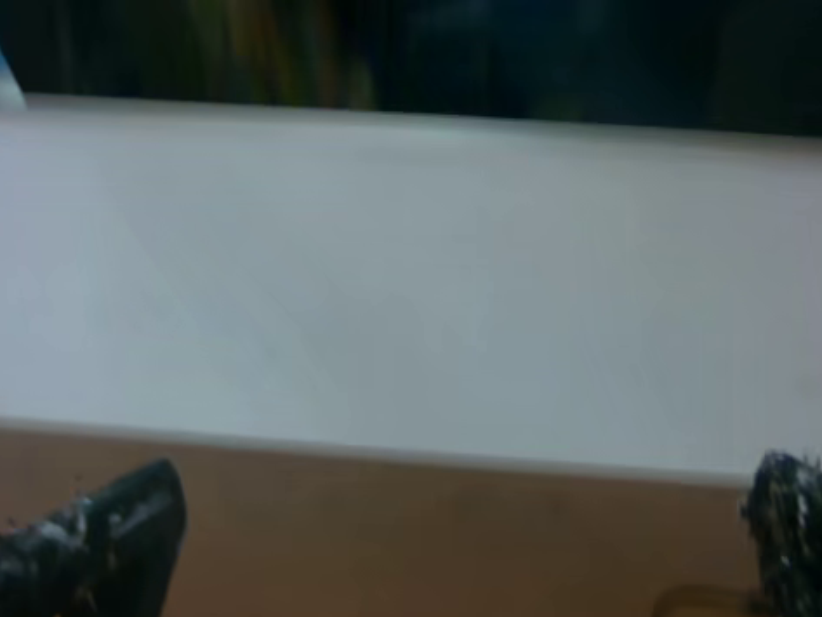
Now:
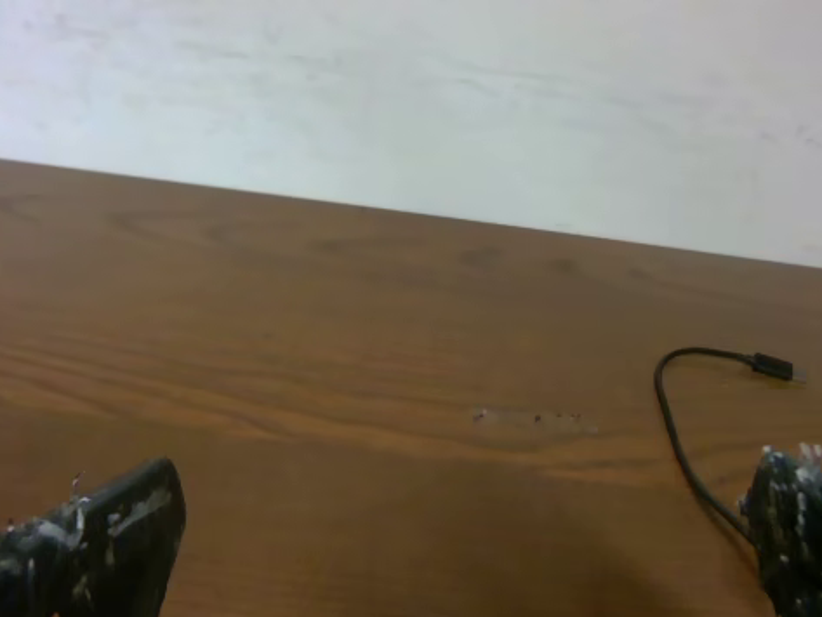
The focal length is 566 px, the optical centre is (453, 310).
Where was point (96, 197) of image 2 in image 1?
[114, 469]
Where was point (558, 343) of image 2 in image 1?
[554, 602]
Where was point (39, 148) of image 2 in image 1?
[67, 423]
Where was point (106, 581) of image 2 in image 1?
on the gripper
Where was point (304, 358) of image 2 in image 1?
out of view
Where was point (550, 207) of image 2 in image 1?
[536, 452]
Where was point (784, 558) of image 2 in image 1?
on the gripper
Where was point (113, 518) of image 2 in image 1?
on the gripper
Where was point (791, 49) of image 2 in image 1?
[723, 308]
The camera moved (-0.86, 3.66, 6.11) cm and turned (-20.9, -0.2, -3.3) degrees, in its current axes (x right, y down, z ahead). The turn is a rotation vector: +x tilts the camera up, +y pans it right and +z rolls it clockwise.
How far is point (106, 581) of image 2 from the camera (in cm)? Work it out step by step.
In image 1: it moves with the camera, so can't triangulate
Depth by eye ≈ 8.0 cm
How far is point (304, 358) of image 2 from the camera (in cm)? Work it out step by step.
In image 1: out of view, so can't triangulate
Depth by eye ≈ 38.2 cm
